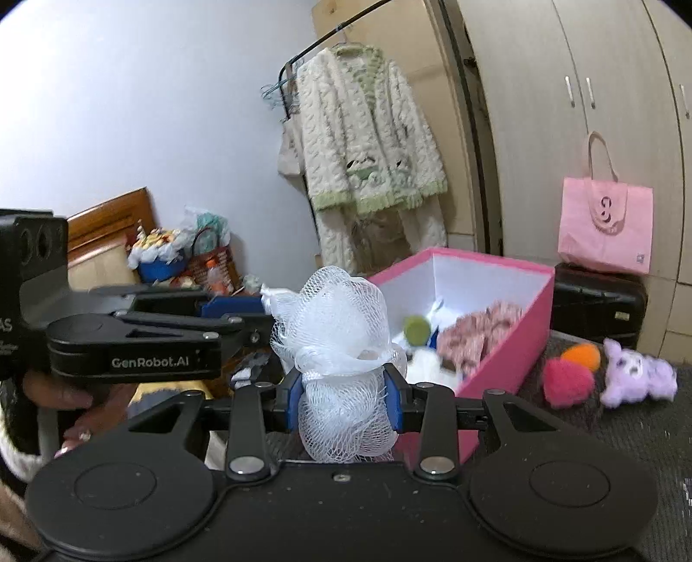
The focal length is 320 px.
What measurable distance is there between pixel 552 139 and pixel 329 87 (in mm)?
752

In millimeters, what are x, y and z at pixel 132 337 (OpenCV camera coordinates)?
(-83, 14, 108)

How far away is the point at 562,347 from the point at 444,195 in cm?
106.7

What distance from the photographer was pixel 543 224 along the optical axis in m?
0.927

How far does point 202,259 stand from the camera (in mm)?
1272

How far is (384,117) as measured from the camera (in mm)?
1034

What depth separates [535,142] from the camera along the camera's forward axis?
0.820 meters

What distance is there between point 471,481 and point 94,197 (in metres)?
1.531

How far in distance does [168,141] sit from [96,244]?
548 millimetres

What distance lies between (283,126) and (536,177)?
1169 mm

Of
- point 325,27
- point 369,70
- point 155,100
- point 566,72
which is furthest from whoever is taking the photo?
point 325,27

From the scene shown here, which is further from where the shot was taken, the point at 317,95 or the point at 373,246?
the point at 373,246

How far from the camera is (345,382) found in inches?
4.96

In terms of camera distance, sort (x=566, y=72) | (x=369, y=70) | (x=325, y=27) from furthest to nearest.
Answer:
(x=325, y=27) → (x=369, y=70) → (x=566, y=72)

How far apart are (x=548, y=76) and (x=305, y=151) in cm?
86.0

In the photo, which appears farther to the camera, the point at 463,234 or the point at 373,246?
the point at 373,246

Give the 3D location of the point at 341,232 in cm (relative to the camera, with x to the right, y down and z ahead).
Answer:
(-0.1, -23.9, 111.5)

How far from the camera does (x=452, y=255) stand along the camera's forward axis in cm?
45.5

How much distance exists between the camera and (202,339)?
11.6cm

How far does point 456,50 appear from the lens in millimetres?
671

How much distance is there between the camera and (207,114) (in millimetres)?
1232

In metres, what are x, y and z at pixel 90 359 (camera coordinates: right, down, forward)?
(-0.093, 0.021, 0.091)

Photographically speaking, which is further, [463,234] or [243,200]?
[243,200]
